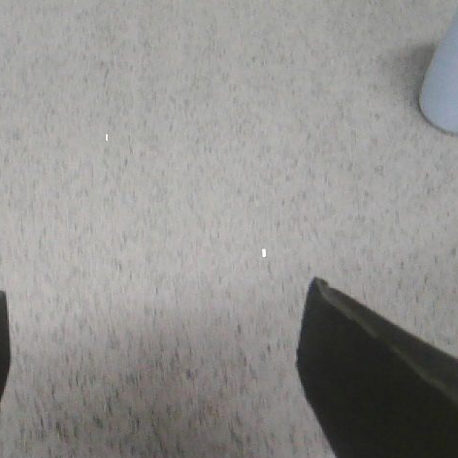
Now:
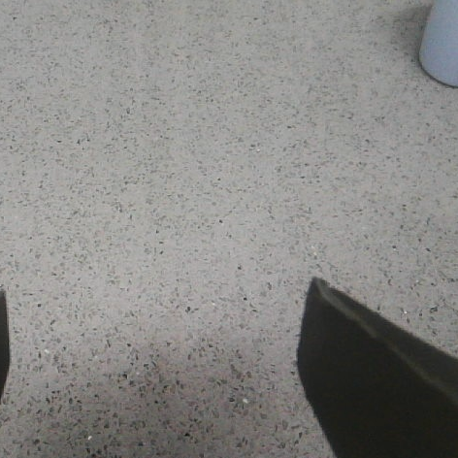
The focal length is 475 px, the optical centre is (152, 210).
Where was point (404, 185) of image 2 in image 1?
[403, 242]
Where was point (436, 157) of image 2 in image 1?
[435, 211]
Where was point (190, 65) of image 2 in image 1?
[189, 111]
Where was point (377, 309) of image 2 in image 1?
hidden
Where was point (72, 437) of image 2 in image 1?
out of view
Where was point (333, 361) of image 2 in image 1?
on the gripper
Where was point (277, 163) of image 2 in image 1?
[276, 218]
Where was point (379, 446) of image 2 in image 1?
on the gripper
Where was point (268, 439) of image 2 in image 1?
out of view
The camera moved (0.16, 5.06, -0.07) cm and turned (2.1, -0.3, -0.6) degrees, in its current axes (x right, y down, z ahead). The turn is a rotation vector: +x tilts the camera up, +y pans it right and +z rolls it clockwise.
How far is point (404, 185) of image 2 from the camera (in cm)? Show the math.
In image 1: (403, 242)
Lens distortion: small
Without the rotation = (403, 242) rotated by (-2.1, 0.3, 0.6) degrees = (407, 262)
Parallax in y = 262 - 185 = 77 px
Pixels from centre = 262 - 210 = 52 px
Depth = (focal length * move down - pixels from centre * move ahead) / parallax = (475 * 5.06 - 52 * (-0.07)) / 77 = (2403.5 - (-3.64)) / 77 = 2407.14 / 77 = 31.3 cm
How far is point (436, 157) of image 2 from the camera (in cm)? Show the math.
In image 1: (435, 211)
Lens distortion: small
Without the rotation = (435, 211) rotated by (-2.1, 0.3, 0.6) degrees = (439, 231)
Parallax in y = 231 - 157 = 74 px
Pixels from centre = 231 - 210 = 21 px
Depth = (focal length * move down - pixels from centre * move ahead) / parallax = (475 * 5.06 - 21 * (-0.07)) / 74 = (2403.5 - (-1.47)) / 74 = 2404.97 / 74 = 32.5 cm
